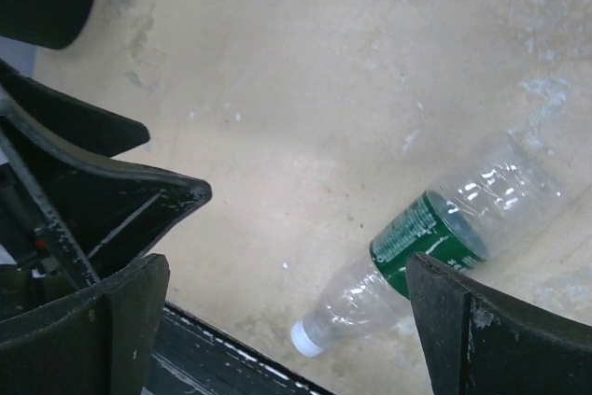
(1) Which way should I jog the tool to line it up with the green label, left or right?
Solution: right
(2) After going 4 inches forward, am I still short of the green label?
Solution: No
